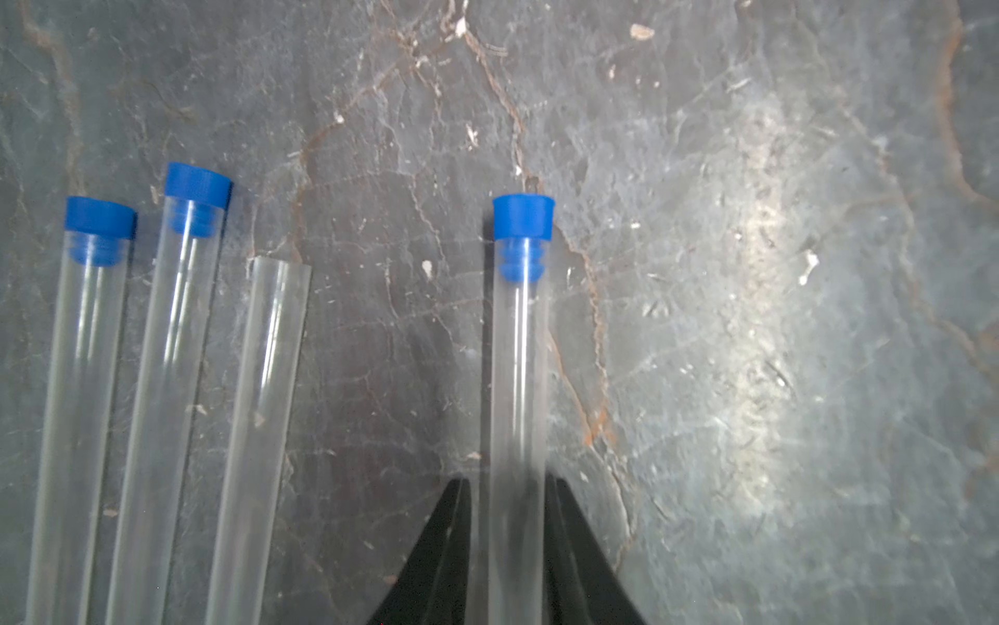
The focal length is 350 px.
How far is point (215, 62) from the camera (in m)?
0.127
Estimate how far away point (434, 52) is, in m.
0.111
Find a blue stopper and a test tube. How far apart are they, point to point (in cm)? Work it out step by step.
Blue stopper: pixel (99, 222), depth ~ 12.0 cm
Test tube: pixel (525, 211), depth ~ 9.3 cm
Gap across the image ~ 14.6 cm
Depth gap = 12.0 - 9.3 = 2.7 cm
Distance = sqrt(gap across the image**2 + depth gap**2) = sqrt(14.6**2 + 2.7**2) = 14.8 cm
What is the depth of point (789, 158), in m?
0.090
